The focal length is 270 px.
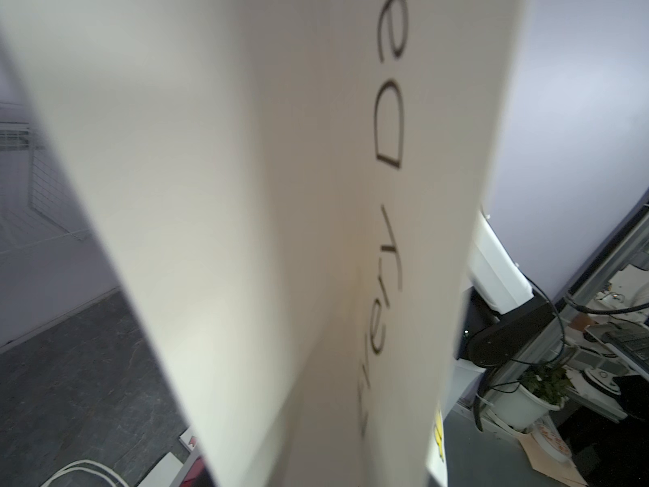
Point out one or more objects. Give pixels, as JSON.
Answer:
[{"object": "paper bag", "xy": [252, 211]}]

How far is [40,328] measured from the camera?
0.53 m

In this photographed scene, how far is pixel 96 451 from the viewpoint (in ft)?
1.38

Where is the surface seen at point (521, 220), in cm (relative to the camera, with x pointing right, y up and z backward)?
(45.7, 5.1, -66.8)

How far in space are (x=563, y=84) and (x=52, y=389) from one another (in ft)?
3.66

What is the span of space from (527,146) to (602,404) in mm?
1021

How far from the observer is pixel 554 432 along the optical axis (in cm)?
87.3

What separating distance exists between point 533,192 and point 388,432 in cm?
74.9

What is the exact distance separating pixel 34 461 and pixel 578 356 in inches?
43.90

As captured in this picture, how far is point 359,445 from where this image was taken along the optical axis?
0.07 m

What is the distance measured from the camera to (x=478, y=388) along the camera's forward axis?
82.8 cm

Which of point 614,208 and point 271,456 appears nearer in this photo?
point 271,456

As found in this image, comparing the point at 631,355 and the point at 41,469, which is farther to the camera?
the point at 631,355

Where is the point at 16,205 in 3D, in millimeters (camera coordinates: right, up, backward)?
(-494, 57, -404)

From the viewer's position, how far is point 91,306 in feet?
2.02

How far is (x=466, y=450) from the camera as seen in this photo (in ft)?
2.33

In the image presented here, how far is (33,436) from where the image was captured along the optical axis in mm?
402

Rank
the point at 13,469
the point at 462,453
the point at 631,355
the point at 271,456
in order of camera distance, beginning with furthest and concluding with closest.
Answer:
the point at 462,453 > the point at 631,355 > the point at 13,469 > the point at 271,456
